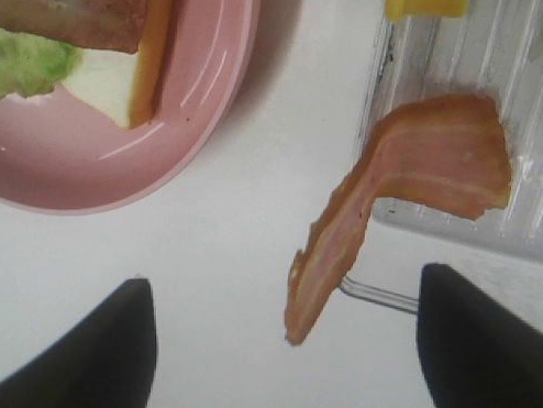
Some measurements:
Measured in 3D, the distance from the spot at (144, 344) to the spot at (397, 267) is 15.4 cm.
The distance from the camera to the spot at (397, 267) comes out to 24.4 cm.
Between the spot at (462, 344) and the spot at (236, 90), the greater distance from the camera belongs to the spot at (236, 90).
Straight-line distance, the spot at (257, 268) to the spot at (236, 90): 9.1 cm.
Along the optical axis, the spot at (539, 308) is offset behind the spot at (144, 344) by 11.9 cm.
From the lens, the spot at (257, 268) is about 26.6 cm away.
Straight-line distance, the spot at (44, 150) to the spot at (462, 344): 22.7 cm.
From where the picture was taken, the spot at (44, 150) is about 26.6 cm away.
